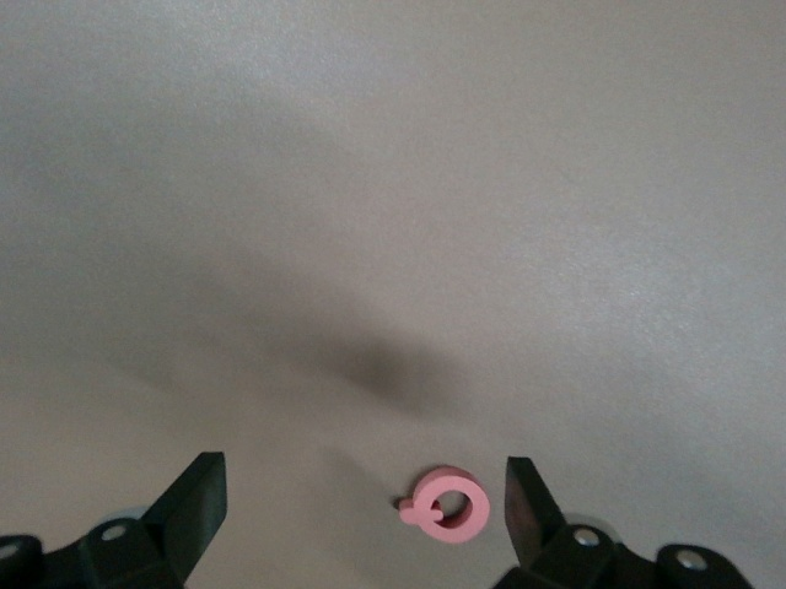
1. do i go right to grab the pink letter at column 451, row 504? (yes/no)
Yes.
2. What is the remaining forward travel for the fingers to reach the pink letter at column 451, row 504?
Still 0.048 m.
